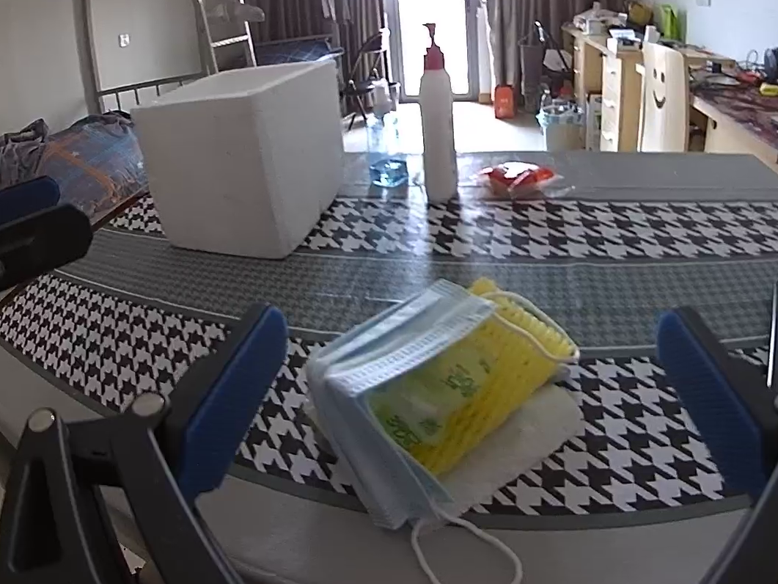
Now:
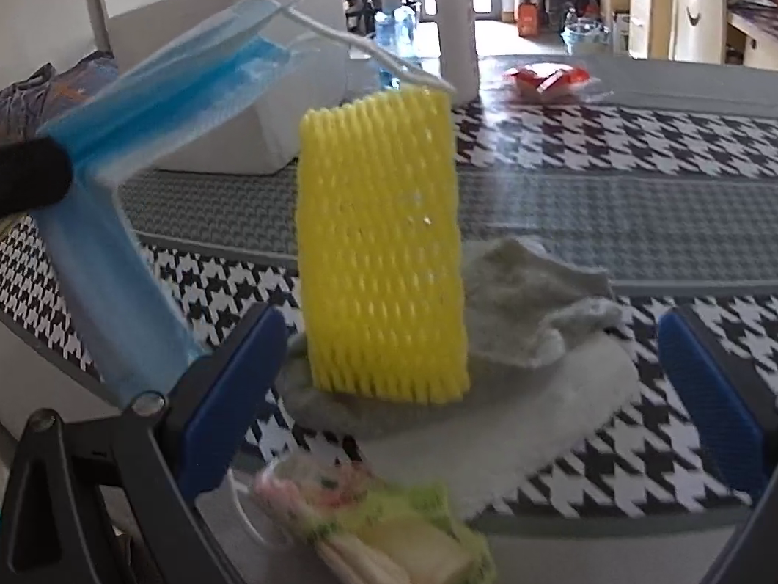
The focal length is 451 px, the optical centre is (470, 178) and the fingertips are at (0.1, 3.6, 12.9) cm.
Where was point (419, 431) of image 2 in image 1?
[410, 451]
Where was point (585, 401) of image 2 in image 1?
[540, 434]
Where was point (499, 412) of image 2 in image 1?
[474, 439]
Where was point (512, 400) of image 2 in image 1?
[484, 430]
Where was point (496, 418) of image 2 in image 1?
[472, 443]
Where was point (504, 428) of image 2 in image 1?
[478, 451]
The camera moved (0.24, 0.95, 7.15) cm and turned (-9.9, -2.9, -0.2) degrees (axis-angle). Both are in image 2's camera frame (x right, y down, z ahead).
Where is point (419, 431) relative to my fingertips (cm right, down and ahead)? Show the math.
Match in image 1: (410, 451)
Lens distortion: too large to triangulate
Depth by eye ≈ 15.6 cm
Right of the camera ≈ -2.0 cm
Down from the camera ≈ 9.9 cm
Offset = (right, down, depth) − fingertips = (-2.0, 9.9, 15.6) − (0.1, 3.6, 12.9) = (-2.1, 6.3, 2.7) cm
Would closing now pinch that exact spot? no
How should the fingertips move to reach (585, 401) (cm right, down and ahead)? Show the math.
Match in image 1: (540, 434)
Lens distortion: too large to triangulate
Depth by eye ≈ 16.3 cm
Right of the camera ≈ 4.7 cm
Down from the camera ≈ 9.1 cm
Offset = (right, down, depth) − fingertips = (4.7, 9.1, 16.3) − (0.1, 3.6, 12.9) = (4.6, 5.5, 3.4) cm
Would closing now pinch that exact spot? no
